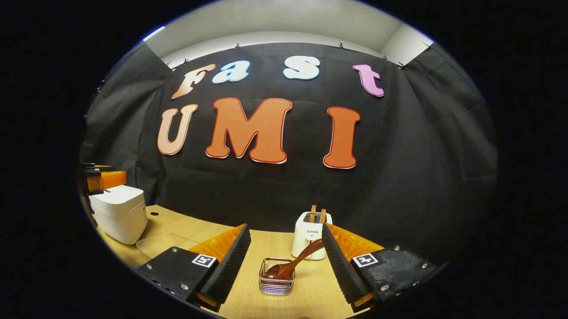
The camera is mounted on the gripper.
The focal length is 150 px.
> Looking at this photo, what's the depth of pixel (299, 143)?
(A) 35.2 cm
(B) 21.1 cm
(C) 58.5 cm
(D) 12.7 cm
C
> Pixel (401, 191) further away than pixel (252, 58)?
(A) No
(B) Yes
A
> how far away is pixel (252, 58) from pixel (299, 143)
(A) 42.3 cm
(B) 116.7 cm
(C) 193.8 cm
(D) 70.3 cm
D
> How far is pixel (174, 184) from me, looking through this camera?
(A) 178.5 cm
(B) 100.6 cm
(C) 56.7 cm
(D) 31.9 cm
C
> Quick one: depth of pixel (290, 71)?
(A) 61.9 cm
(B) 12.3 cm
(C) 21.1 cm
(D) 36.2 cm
A
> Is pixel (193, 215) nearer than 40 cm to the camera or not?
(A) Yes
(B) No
B
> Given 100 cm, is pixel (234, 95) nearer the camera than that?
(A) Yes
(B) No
A
